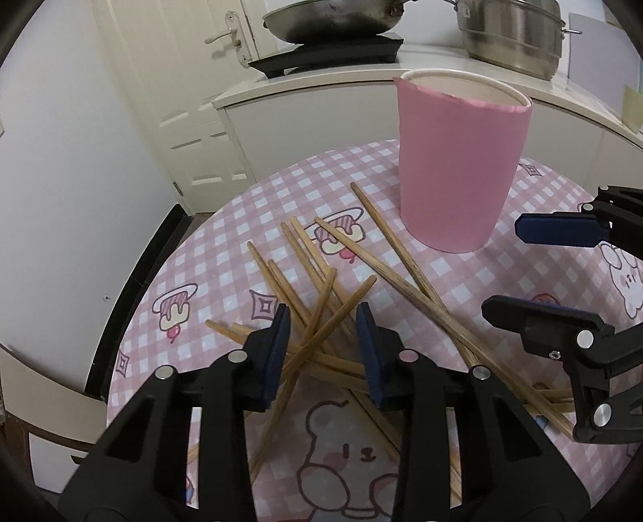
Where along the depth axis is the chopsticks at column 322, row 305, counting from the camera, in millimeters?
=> Maybe 151 mm.
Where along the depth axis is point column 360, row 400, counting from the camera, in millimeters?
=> Maybe 113 mm.
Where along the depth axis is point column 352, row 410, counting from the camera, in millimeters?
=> Maybe 112 mm.
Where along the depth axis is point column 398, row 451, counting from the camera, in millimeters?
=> Maybe 91 mm.
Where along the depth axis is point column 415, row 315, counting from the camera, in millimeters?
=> Maybe 139 mm.
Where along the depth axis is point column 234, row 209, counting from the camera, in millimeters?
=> Maybe 243 mm.
